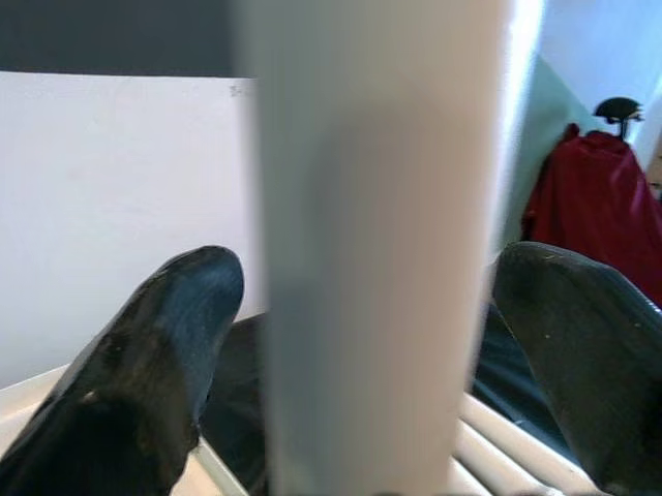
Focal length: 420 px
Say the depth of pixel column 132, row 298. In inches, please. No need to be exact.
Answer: 3 inches
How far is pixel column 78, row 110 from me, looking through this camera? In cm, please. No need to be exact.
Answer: 47 centimeters
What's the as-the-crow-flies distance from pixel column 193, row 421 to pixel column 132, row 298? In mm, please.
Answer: 24 millimeters
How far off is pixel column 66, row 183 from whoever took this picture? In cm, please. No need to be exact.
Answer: 48 centimeters
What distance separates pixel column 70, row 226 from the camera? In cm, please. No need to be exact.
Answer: 50 centimeters
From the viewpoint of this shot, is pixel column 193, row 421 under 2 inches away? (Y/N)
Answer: N
